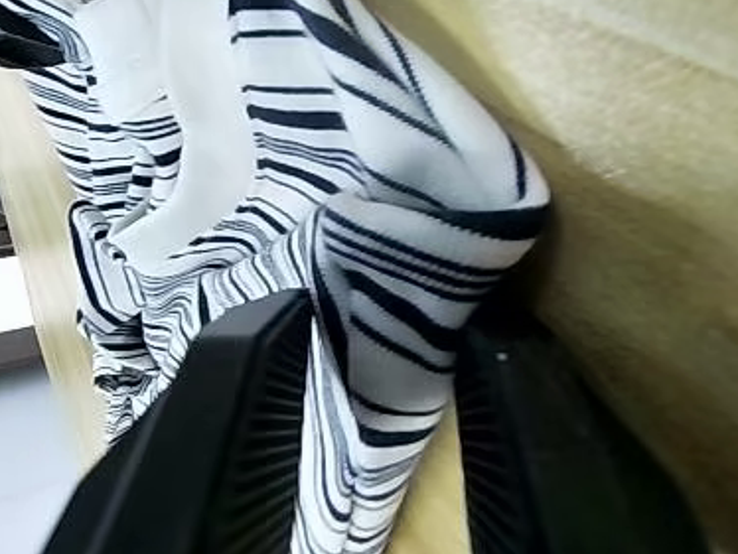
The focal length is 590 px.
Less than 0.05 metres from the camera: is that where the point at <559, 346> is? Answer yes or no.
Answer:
no
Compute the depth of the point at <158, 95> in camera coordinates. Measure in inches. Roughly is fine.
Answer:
6 inches
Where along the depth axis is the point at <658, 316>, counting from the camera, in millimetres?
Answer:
62 millimetres
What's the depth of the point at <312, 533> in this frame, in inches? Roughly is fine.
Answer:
5 inches
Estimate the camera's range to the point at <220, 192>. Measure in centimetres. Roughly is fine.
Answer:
14 centimetres
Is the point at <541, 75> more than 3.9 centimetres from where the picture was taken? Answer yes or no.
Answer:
yes
